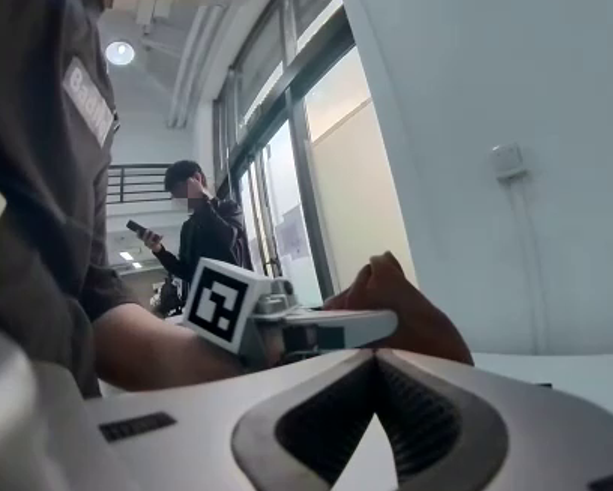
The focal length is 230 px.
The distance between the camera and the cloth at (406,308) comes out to 0.19 m.
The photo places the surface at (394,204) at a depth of 1.14 m.
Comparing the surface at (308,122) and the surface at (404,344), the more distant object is the surface at (308,122).
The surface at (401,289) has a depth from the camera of 0.20 m.
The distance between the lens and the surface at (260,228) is 2.48 m.
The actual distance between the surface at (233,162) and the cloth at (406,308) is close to 3.07 m.
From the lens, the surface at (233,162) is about 2.86 m away.
